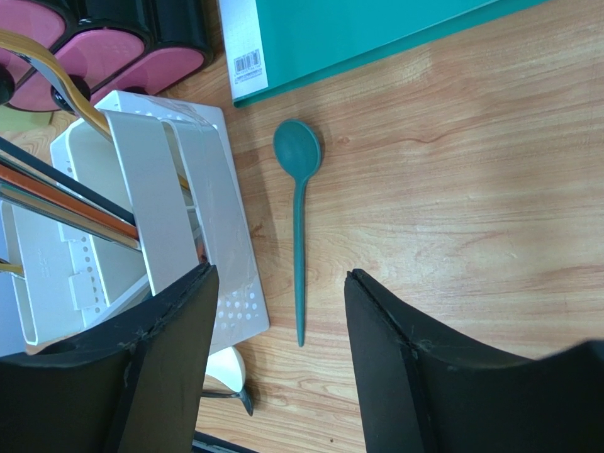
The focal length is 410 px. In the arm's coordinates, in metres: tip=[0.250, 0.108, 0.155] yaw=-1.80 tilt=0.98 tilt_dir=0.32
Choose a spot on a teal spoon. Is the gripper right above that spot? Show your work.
Teal spoon: pixel (296, 143)
Going straight down, the gripper lands at: (419, 235)
Gap right in the image ≈ -0.088 m
Gap up in the image ≈ 0.063 m
Image right, in the arm's axes = (cos(yaw), sin(yaw)) = (cos(-1.80), sin(-1.80)) = (-0.227, -0.974)
Image up, in the arm's axes = (-sin(yaw), cos(yaw)) = (0.974, -0.227)
Move = gap right * image right + gap up * image up = -0.088 * (-0.227, -0.974) + 0.063 * (0.974, -0.227) = (0.081, 0.071) m
Target = tip + move = (0.250, 0.108) + (0.081, 0.071) = (0.331, 0.179) m
Length of the move = sqrt(0.081^2 + 0.071^2) = 0.108 m
Lined up (within 0.02 m)? 0.108 >= 0.02, so no
